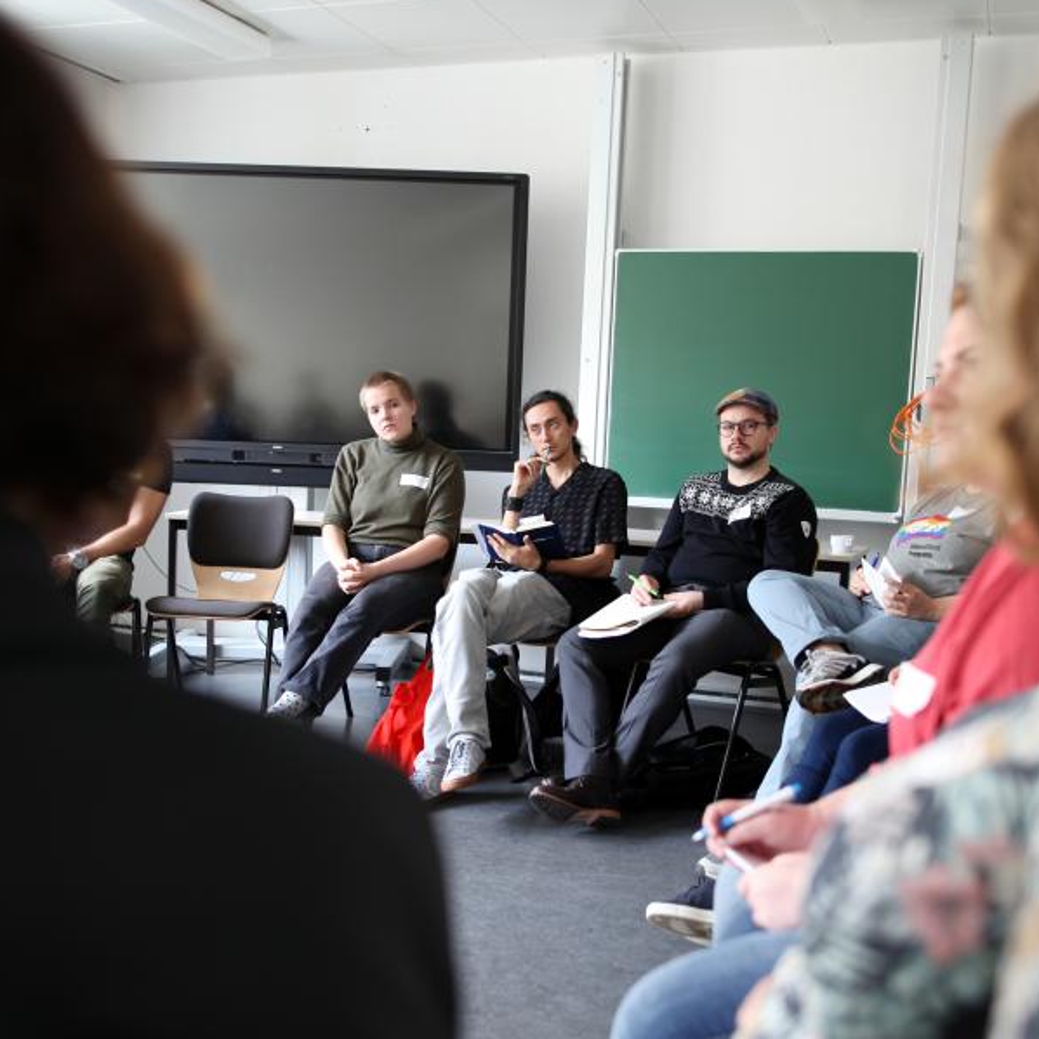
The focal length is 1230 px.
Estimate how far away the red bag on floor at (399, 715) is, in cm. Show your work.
Edges: (430, 658), (382, 758)
Actual span ≈ 35.9 cm
Span in the image = √((430 - 382)² + (758 - 658)²) = 111 px
Depth = focal length × actual span / span in the image = 1230 × 35.9 / 111 = 397.8 cm
